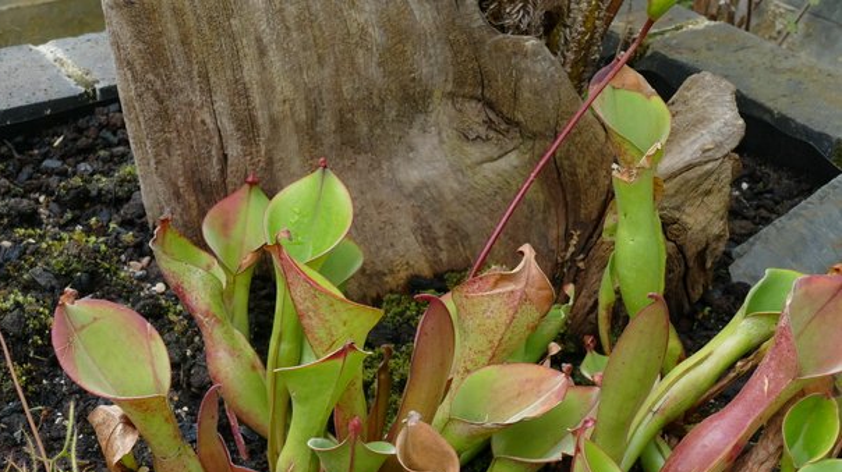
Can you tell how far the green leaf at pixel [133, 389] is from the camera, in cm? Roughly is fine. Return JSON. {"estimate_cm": 103}
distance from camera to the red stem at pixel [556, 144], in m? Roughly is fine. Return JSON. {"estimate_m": 1.09}
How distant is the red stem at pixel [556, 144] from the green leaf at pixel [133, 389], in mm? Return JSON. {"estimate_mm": 341}
